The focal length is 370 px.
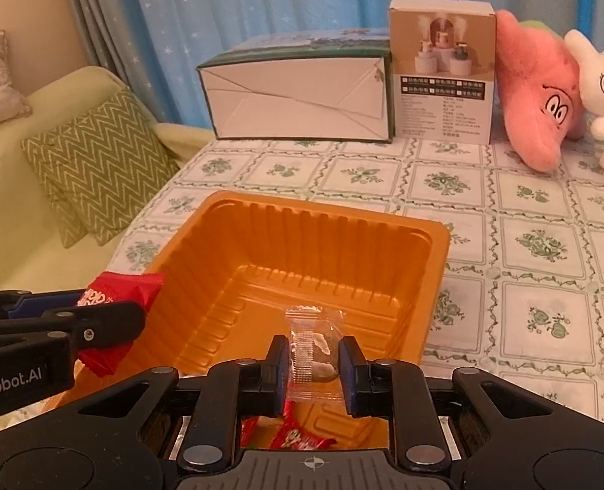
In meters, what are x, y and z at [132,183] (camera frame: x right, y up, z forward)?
(-0.517, 0.189, 1.073)

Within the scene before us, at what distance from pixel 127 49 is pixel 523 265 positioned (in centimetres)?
136.5

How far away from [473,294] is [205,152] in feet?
1.417

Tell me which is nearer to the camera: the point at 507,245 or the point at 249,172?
the point at 507,245

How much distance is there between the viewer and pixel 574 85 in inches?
14.40

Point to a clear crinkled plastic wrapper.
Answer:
(312, 340)

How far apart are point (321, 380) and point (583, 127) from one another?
1.768 ft

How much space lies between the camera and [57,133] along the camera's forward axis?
0.959 m

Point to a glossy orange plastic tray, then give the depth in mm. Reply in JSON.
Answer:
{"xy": [432, 239], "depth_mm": 263}

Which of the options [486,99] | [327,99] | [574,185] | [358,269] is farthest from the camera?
[327,99]

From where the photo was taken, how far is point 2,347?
7.7 centimetres

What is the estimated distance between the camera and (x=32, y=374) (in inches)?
3.23

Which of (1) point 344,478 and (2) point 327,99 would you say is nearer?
(1) point 344,478

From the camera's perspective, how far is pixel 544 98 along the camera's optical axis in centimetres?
38.7

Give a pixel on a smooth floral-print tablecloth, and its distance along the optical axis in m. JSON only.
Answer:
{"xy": [543, 249], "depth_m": 0.310}

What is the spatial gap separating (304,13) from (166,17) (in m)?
0.530

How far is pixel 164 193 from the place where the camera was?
1.601ft

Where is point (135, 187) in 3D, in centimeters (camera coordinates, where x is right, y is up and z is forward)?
(-51.0, 17.8, 107.8)

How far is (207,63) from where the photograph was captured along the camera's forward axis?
509 mm

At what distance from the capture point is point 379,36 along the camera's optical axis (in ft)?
1.619
